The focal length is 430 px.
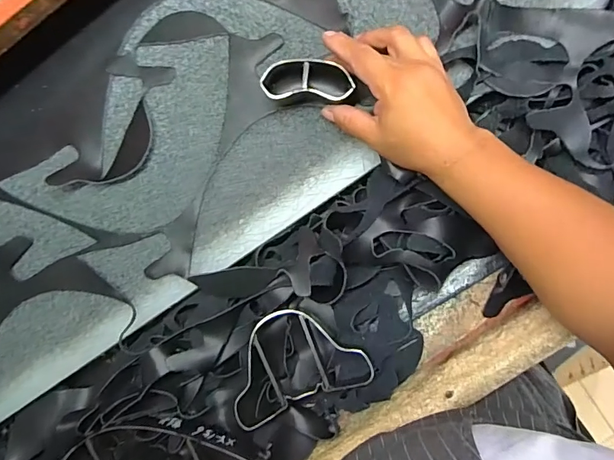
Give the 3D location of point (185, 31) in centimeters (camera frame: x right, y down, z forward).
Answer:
(-11.3, -18.5, 40.6)

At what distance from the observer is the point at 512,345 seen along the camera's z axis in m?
0.38

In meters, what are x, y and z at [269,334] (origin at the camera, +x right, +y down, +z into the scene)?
(-0.037, 0.104, 0.428)

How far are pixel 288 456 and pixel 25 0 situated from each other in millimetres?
453

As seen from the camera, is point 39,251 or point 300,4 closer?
point 300,4

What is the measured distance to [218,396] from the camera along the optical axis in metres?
0.44

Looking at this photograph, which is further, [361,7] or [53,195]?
[53,195]

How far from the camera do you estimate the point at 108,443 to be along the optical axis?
446 mm

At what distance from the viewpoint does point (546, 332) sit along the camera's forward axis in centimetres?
37.3

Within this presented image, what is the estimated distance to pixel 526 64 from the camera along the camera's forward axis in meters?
0.37

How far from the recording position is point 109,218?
1.394 feet

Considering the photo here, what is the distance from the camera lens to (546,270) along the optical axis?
1.062ft

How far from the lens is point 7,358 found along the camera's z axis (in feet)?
1.45

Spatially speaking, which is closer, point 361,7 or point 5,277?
point 361,7

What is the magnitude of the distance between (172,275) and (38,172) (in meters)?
0.16

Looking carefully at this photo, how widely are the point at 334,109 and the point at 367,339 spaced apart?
0.723 feet

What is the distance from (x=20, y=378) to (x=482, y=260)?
18.57 inches

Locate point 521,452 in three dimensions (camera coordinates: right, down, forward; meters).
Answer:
(0.121, 0.125, 0.236)

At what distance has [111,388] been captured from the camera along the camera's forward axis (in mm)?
434

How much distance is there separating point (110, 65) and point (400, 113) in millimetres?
279

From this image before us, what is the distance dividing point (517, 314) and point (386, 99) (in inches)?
9.20
